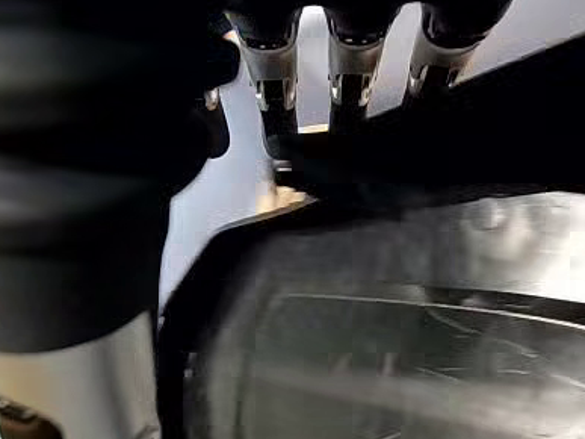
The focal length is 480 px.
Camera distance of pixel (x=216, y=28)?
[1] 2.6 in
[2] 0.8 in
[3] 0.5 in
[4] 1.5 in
[1] 2.6 in
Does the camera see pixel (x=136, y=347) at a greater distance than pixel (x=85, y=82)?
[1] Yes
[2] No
[1] Yes
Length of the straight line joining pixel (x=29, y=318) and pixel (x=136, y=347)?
0.7 in
